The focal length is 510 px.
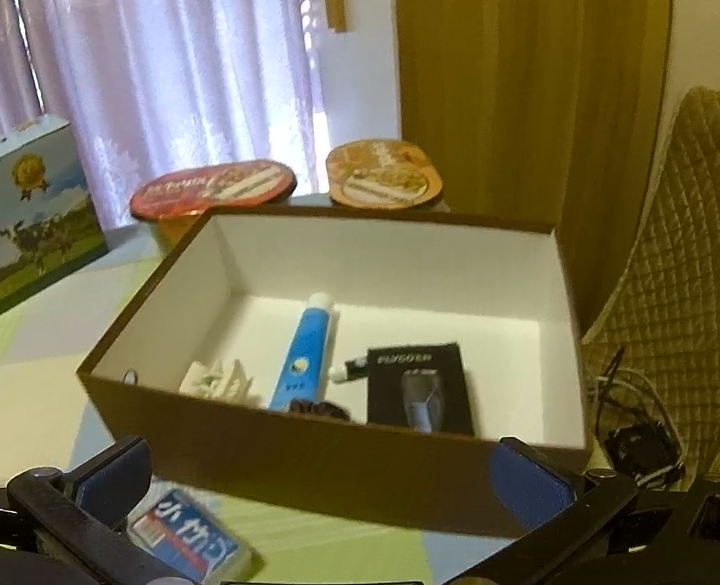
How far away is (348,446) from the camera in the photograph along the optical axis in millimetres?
282

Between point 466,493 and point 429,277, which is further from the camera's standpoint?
point 429,277

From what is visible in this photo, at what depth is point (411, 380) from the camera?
1.258 feet

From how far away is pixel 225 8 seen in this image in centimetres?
115.6

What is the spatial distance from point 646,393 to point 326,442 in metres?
0.693

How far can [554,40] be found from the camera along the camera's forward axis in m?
0.656

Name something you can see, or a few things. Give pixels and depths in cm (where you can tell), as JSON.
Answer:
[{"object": "blue card pack", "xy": [190, 534], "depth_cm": 30.4}, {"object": "dark hair tie", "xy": [318, 406]}, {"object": "brown cardboard box", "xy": [342, 461], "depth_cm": 29.2}, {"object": "black Flyco package", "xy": [419, 384], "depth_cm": 38.0}, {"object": "blue tube", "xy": [299, 350], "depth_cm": 45.4}, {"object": "white clip", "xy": [219, 379], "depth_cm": 40.5}]

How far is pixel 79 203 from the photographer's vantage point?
22.71 inches

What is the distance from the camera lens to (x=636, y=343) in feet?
2.731

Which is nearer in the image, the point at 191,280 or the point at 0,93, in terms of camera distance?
the point at 191,280

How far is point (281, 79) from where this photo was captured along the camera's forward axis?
4.284 feet

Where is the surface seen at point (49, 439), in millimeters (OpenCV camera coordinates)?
(-282, 133, 398)

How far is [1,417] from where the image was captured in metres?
0.415

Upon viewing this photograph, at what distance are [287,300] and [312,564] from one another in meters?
0.286

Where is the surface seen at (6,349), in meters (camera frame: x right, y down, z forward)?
(-0.406, 0.062, 0.494)

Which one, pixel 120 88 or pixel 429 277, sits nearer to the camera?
pixel 429 277

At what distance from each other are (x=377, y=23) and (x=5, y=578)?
0.790m

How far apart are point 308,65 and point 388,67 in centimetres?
72.8
